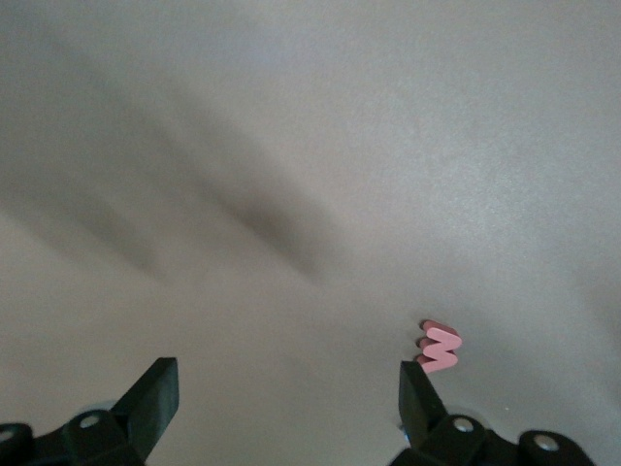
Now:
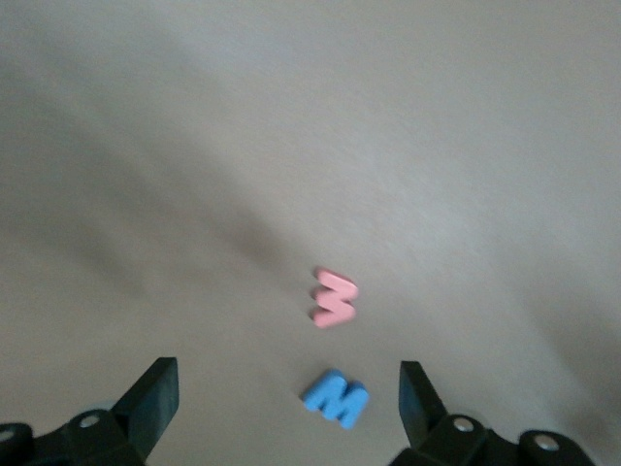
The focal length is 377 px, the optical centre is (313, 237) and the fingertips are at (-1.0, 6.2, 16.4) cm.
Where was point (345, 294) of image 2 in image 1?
[451, 346]
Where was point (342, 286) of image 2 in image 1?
[448, 339]
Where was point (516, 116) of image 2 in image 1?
out of view
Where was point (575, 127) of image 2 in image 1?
out of view
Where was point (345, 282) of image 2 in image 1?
[451, 335]
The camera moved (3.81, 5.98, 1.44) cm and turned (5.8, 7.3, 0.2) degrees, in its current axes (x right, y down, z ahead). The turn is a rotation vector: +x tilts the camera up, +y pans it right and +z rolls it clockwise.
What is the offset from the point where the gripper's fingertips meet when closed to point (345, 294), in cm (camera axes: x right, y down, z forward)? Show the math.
Match in image 1: (451, 346)
Lens distortion: small
Without the rotation = (451, 346) rotated by (-5.8, -7.3, -0.2) degrees = (403, 383)
Disparity in y = 383 - 294 = 89 px
Pixels from centre = 383 - 237 = 146 px
Depth = (focal length × move down - pixels from centre × move ahead) / disparity = (377 × 5.98 - 146 × 1.44) / 89 = (2254.46 - 210.24) / 89 = 2044.22 / 89 = 23.0 cm
Right of the camera = (x - centre x) × depth / focal length = (345 - 313) × 23.0 / 377 = 2.0 cm
Down from the camera = (y - centre y) × depth / focal length = (294 - 237) × 23.0 / 377 = 3.5 cm
From the fingertips = (right, down, depth) - fingertips = (2.0, 3.5, 23.0) - (-1.0, 6.2, 16.4) = (3.0, -2.7, 6.6) cm
Between the fingers? no
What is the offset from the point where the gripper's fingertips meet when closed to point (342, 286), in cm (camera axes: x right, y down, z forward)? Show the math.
Match in image 1: (448, 339)
Lens distortion: small
Without the rotation = (448, 339) rotated by (-5.8, -7.3, -0.2) degrees = (400, 376)
Disparity in y = 376 - 286 = 90 px
Pixels from centre = 376 - 237 = 139 px
Depth = (focal length × move down - pixels from centre × move ahead) / disparity = (377 × 5.98 - 139 × 1.44) / 90 = (2254.46 - 200.16) / 90 = 2054.3 / 90 = 22.8 cm
Right of the camera = (x - centre x) × depth / focal length = (342 - 313) × 22.8 / 377 = 1.8 cm
Down from the camera = (y - centre y) × depth / focal length = (286 - 237) × 22.8 / 377 = 3.0 cm
From the fingertips = (right, down, depth) - fingertips = (1.8, 3.0, 22.8) - (-1.0, 6.2, 16.4) = (2.8, -3.2, 6.4) cm
Between the fingers? no
